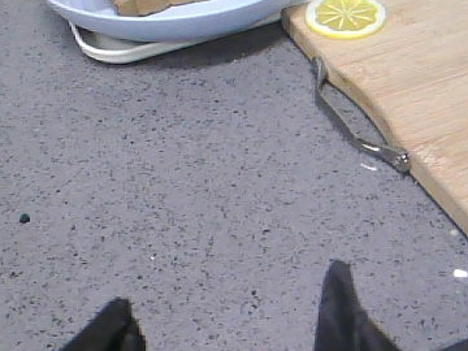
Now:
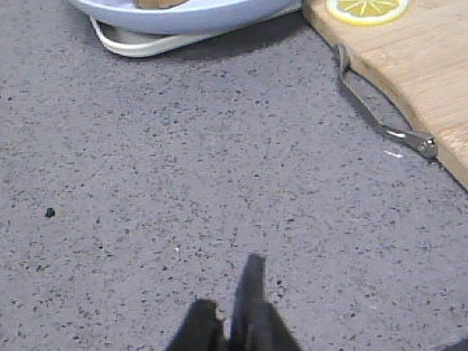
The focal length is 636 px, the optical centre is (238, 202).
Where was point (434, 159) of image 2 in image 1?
[408, 173]
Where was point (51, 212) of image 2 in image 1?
[25, 218]
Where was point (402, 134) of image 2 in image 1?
[377, 148]
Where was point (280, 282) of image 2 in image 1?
[254, 293]
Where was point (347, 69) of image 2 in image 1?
[325, 82]
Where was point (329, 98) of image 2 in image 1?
[306, 109]
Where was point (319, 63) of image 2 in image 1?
[297, 74]
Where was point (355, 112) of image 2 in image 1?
[332, 125]
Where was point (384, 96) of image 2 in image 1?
[360, 110]
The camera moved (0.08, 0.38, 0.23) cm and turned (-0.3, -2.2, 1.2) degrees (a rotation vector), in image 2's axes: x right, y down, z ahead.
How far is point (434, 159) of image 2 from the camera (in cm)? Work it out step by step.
Match in image 1: (408, 173)
Lens distortion: small
Without the rotation = (408, 173) rotated by (0.3, 2.2, -1.2) degrees = (434, 165)
Disparity in y = 165 - 159 = 6 px, too small to triangulate
Depth ~ 37.0 cm
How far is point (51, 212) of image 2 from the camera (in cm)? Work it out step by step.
Match in image 1: (25, 218)
Lens distortion: small
Without the rotation = (25, 218) rotated by (0.3, 2.2, -1.2) degrees = (52, 219)
Disparity in y = 219 - 212 = 7 px, too small to triangulate
Depth ~ 36.8 cm
